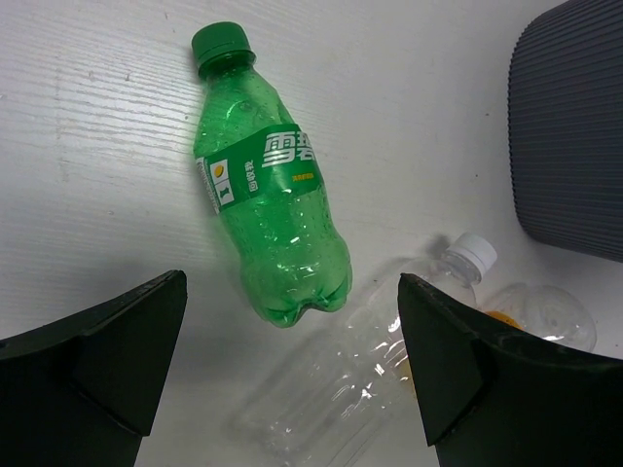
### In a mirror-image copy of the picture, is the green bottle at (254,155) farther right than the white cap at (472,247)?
yes

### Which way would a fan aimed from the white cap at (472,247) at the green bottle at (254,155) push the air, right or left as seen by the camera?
left

